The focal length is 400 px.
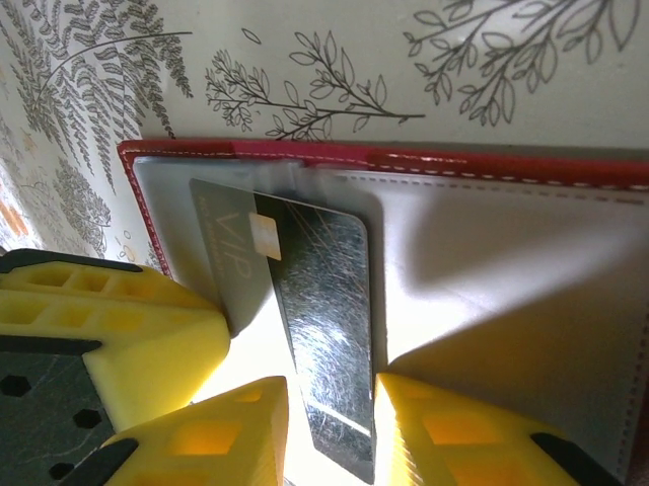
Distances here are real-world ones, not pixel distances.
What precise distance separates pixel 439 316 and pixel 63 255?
0.394ft

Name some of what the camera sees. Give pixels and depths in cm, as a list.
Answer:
- red card holder (507, 162): 5.9 cm
- dark blue card (325, 304): 9.3 cm

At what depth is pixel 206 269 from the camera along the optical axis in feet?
0.397

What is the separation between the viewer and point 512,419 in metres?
0.067

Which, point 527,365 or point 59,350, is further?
point 59,350

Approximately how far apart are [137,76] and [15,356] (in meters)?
0.083

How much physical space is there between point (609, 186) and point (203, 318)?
102 mm

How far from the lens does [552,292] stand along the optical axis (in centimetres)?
6.0

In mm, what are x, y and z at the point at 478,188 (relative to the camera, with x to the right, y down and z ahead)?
(23, -8, 61)

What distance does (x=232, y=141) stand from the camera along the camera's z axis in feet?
0.331

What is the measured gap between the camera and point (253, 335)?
121mm

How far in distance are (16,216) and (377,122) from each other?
1.247 feet

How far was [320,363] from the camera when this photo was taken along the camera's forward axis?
0.105 metres

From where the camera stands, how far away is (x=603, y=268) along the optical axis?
5.5cm

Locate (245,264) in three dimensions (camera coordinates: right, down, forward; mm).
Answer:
(-22, 6, 106)

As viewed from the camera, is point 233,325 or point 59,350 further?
point 233,325

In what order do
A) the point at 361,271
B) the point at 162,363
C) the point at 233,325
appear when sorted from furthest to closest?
the point at 233,325, the point at 162,363, the point at 361,271

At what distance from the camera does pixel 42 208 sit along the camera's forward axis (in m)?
0.266
